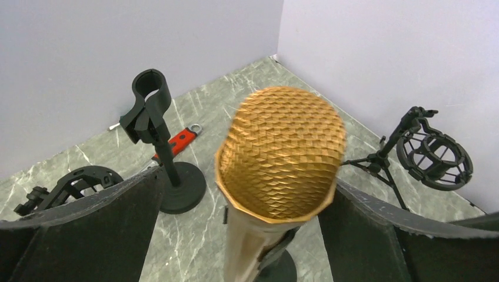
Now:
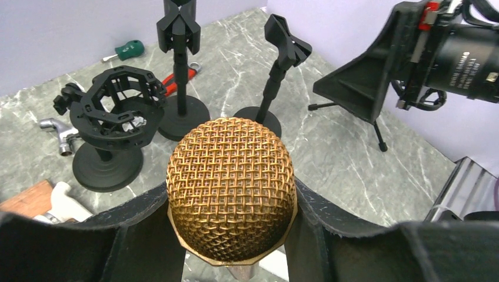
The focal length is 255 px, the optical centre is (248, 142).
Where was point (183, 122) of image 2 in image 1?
[178, 193]
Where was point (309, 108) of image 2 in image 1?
hidden
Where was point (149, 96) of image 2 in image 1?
hidden
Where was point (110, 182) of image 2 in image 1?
hidden
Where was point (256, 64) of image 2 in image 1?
hidden
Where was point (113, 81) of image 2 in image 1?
[72, 183]
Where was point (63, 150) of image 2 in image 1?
hidden
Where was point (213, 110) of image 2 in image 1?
[211, 176]
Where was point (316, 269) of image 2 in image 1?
on the gripper
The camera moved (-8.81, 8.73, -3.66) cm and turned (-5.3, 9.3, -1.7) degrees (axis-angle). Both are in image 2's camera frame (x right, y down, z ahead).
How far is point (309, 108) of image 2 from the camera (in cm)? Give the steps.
Same point in image 1: hidden, so can't triangulate
Depth ≈ 60.0 cm
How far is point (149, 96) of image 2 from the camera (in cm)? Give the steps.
Same point in image 1: hidden, so can't triangulate
Depth ≈ 31.8 cm
